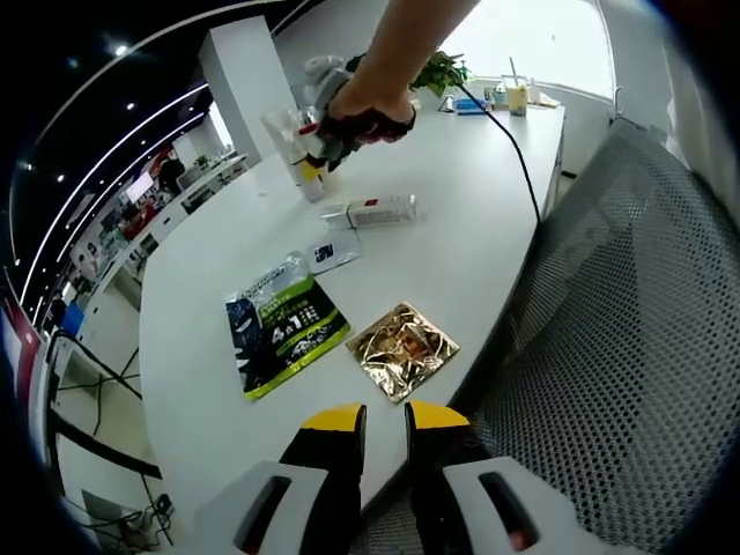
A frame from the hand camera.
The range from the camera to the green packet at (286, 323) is 22 centimeters.
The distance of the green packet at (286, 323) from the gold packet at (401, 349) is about 11 centimeters.
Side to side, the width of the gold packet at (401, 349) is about 6 centimeters.
